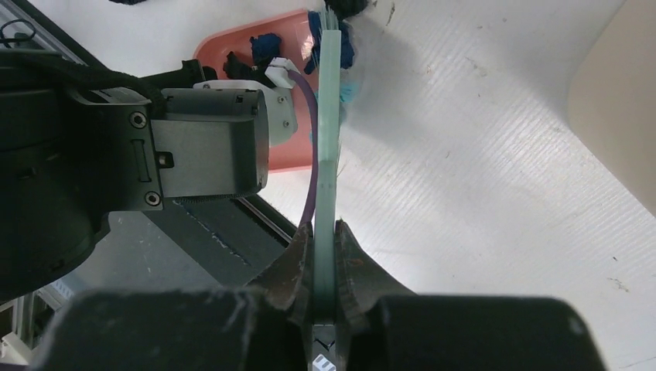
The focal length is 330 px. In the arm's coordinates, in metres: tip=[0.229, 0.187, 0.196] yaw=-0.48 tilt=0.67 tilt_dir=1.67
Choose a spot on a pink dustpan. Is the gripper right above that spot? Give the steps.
Pink dustpan: pixel (290, 154)
Going straight down, the gripper lands at: (405, 147)
Gap right in the picture ≈ -0.121 m
Gap up in the picture ≈ -0.017 m
Picture right, in the arm's axes = (cos(yaw), sin(yaw)) = (cos(-0.48), sin(-0.48)) = (0.887, -0.462)
Picture up, in the arm's axes = (-sin(yaw), cos(yaw)) = (0.462, 0.887)
Move = gap right × picture right + gap up × picture up = -0.121 × (0.887, -0.462) + (-0.017) × (0.462, 0.887) = (-0.115, 0.041) m
Target = tip + move = (0.229, 0.187) + (-0.115, 0.041) = (0.114, 0.228) m
Distance to move = √((-0.115)² + 0.041²) = 0.122 m
Lined up (within 0.02 m)? 0.122 ≥ 0.02, so no
